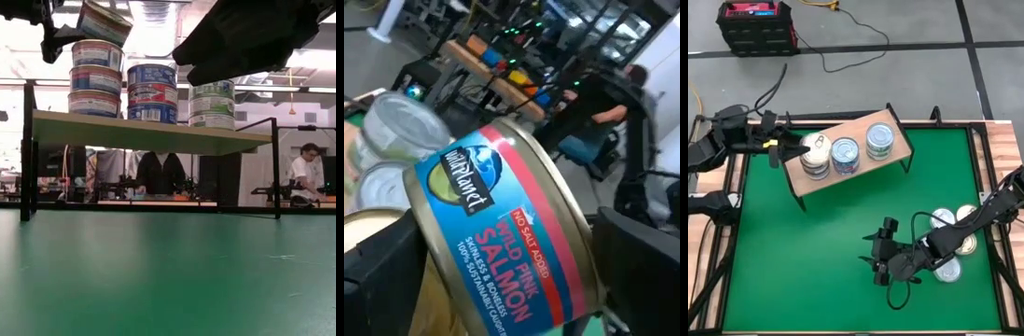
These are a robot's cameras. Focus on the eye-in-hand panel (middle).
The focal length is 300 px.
Distance of the salmon tin at pixel (498,224) from the gripper fingertips? [cm] Return JSON.
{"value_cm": 2.2}

